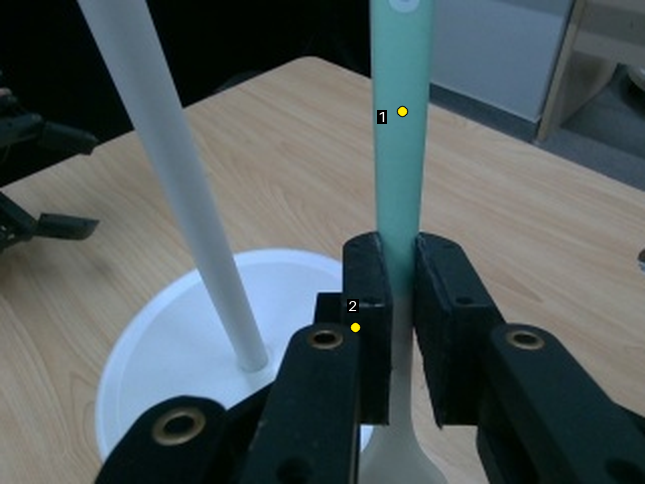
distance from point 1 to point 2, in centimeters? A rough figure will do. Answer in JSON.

{"estimate_cm": 4}

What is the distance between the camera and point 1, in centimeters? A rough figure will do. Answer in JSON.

{"estimate_cm": 8}

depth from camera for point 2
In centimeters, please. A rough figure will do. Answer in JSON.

{"estimate_cm": 7}

